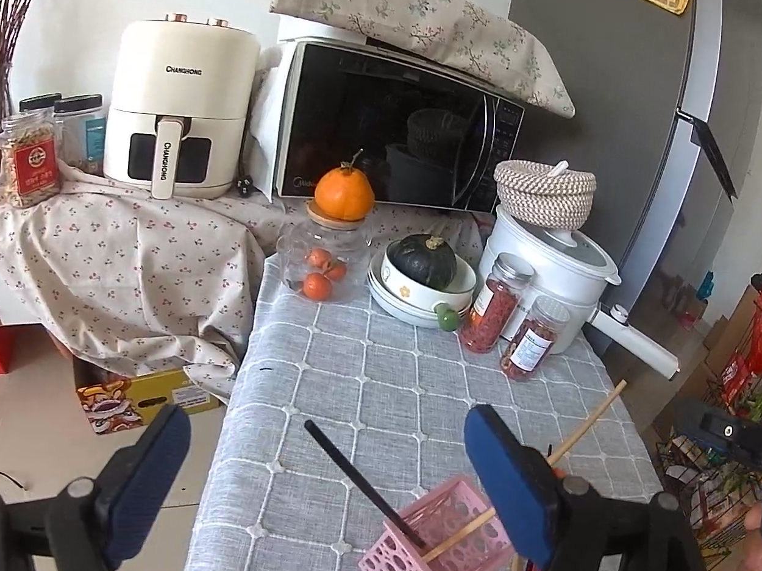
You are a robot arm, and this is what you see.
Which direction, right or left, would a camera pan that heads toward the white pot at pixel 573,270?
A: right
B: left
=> A: right
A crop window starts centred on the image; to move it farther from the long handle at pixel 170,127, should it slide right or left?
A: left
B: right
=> B: right
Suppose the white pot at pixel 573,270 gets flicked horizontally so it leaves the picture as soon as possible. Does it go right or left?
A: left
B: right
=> B: right
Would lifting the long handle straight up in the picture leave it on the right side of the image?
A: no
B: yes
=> A: no
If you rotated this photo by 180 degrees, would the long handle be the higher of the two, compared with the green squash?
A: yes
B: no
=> B: no
